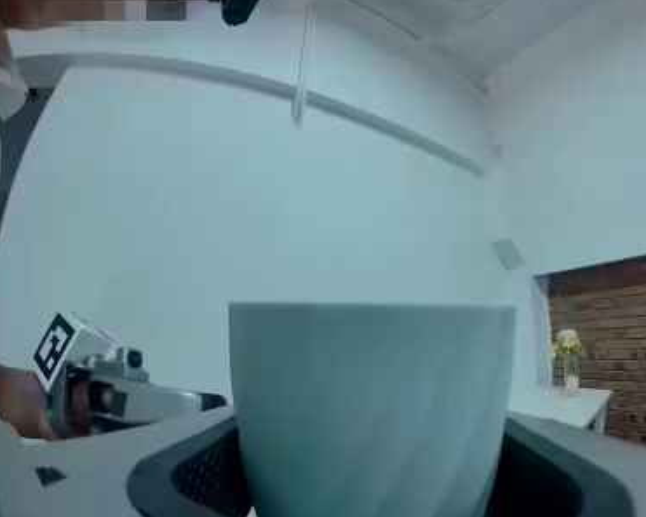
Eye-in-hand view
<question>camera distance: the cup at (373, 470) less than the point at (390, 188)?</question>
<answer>yes</answer>
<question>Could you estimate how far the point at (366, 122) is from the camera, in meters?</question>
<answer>1.182 m</answer>
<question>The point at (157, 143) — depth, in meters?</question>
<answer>0.823 m</answer>
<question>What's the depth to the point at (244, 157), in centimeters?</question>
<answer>92.9 cm</answer>
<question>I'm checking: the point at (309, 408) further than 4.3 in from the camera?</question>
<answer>no</answer>
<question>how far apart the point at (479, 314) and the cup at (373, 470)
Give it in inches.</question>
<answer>2.0 in</answer>
